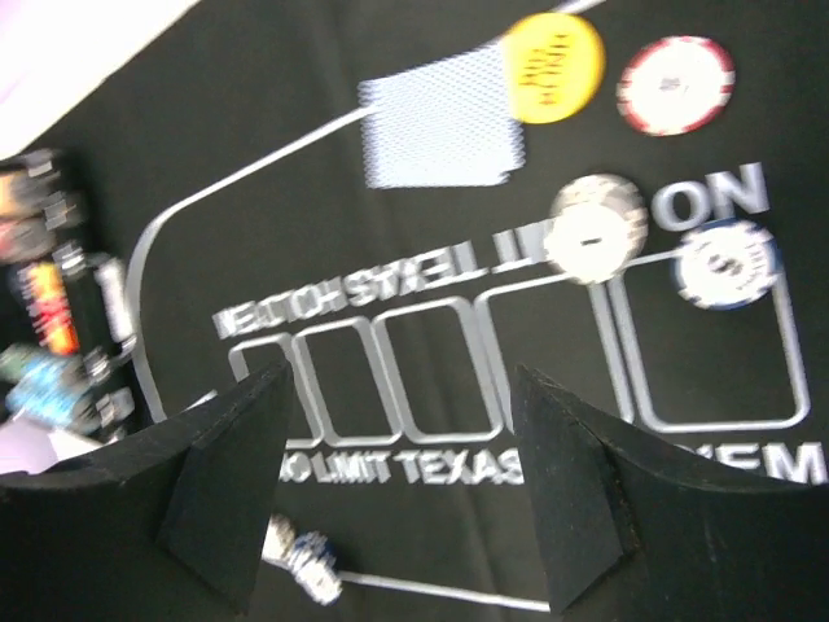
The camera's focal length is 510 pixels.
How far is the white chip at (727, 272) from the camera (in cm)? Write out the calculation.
True size ≈ 3.9 cm
Edge pixels: (715, 221), (736, 307)
Size in pixels = √((736 − 715)² + (307 − 221)²) = 89 px
Depth = focal length × true size ÷ size in pixels = 510 × 3.9 ÷ 89 = 22.3 cm
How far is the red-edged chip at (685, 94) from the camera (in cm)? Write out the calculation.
True size ≈ 4.4 cm
Edge pixels: (642, 51), (710, 120)
Size in pixels = √((710 − 642)² + (120 − 51)²) = 97 px
Depth = focal length × true size ÷ size in pixels = 510 × 4.4 ÷ 97 = 23.1 cm
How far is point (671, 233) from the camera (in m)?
0.245
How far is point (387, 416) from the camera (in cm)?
36.8
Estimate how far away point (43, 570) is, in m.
0.053
